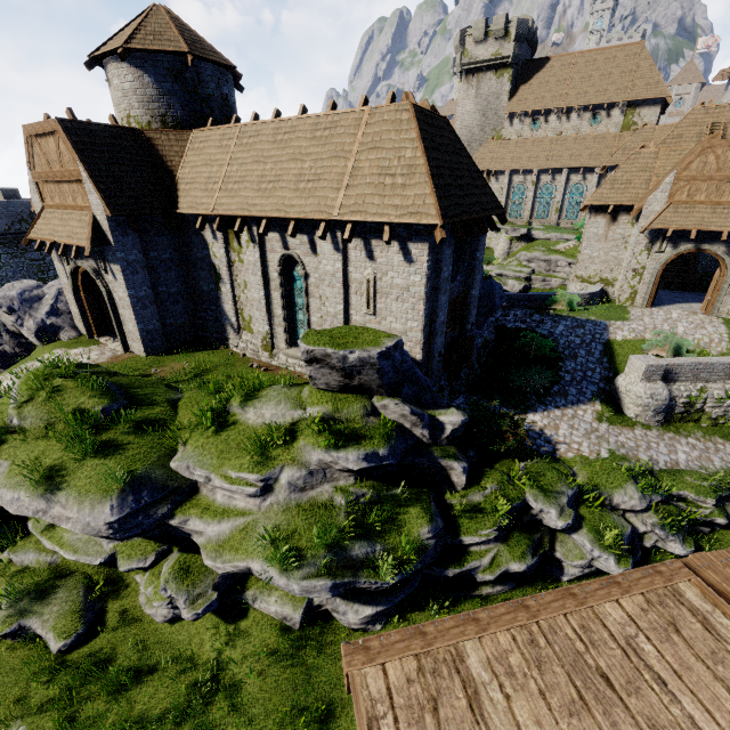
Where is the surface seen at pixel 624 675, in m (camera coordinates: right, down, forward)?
(3.01, 3.61, 4.23)

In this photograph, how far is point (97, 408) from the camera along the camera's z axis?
34.4 feet

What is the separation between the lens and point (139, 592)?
34.2 feet

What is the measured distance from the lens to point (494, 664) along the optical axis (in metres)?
4.34

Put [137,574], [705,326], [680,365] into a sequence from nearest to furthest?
[137,574] < [680,365] < [705,326]

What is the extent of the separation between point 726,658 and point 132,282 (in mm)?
18856

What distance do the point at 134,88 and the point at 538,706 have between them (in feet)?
73.5

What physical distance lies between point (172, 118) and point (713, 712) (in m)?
22.4

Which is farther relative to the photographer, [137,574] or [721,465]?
[721,465]

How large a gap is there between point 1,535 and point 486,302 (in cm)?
2054

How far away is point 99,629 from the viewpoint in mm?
9703

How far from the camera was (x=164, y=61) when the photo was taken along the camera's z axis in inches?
593

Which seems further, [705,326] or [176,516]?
[705,326]

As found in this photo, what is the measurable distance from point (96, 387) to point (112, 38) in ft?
51.5

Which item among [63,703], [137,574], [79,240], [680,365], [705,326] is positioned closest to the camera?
[63,703]

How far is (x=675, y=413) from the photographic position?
1638 centimetres

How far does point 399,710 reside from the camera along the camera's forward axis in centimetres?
396

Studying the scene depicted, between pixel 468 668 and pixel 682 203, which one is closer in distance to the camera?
pixel 468 668

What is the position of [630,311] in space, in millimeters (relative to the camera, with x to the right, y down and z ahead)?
(16257, -3251, 22375)

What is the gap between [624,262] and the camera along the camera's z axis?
82.1 feet

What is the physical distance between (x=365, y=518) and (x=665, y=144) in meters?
34.1

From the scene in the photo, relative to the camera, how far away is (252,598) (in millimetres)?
9648

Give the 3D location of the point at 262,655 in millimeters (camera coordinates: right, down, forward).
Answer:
(-2537, 7214, 9070)
